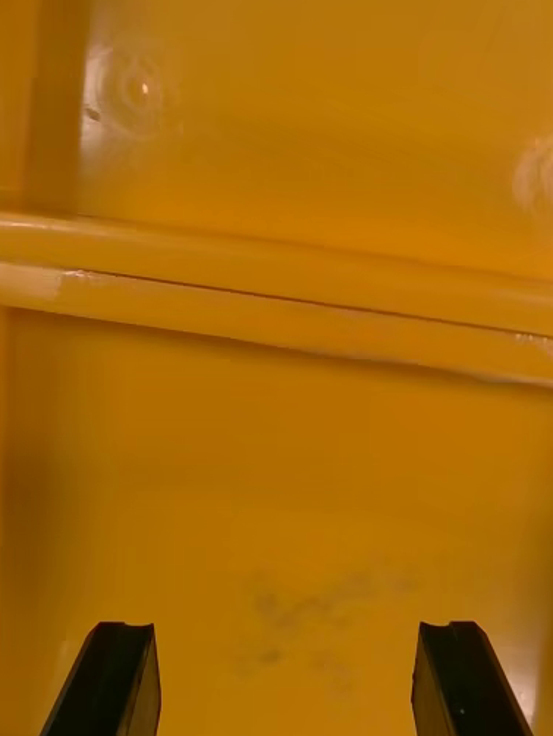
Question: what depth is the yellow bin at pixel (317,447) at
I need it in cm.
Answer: 26.4 centimeters

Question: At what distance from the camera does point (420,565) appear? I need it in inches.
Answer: 10.7 inches

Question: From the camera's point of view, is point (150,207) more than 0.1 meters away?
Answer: yes

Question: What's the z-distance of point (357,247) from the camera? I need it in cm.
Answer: 24.7 centimeters

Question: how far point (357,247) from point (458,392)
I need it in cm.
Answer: 7.8 centimeters

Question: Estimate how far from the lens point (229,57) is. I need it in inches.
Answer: 9.3 inches

